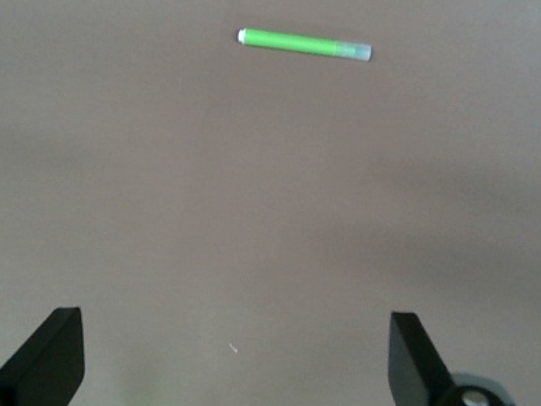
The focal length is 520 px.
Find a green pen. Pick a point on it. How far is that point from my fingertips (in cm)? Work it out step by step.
Where the fingertips would meet: pixel (241, 324), depth ≈ 16.4 cm
Green pen: pixel (250, 37), depth ≈ 52.4 cm
Forward = object depth - fingertip depth = 52.4 - 16.4 = 36.0 cm
Right of the fingertips ≈ -1.5 cm
Down from the fingertips ≈ -15.7 cm
Distance = sqrt(forward^2 + right^2 + down^2) = sqrt(36.0^2 + (-1.5)^2 + (-15.7)^2) = 39.3 cm
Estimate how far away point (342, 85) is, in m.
0.537
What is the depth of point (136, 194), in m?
0.573
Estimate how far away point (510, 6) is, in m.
0.513
